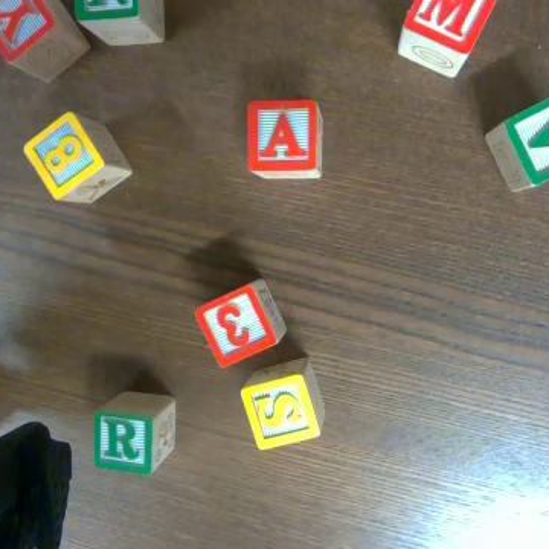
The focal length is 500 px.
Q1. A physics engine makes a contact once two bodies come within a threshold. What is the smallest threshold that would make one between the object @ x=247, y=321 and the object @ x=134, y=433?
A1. 0.04m.

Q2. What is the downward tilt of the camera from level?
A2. 79 degrees.

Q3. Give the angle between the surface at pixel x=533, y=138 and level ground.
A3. 1 degree.

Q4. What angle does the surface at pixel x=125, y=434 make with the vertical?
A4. 89 degrees.

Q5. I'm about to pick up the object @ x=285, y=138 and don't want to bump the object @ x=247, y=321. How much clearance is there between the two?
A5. 0.05m.

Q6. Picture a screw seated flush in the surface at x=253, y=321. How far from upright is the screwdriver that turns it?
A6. 2 degrees.

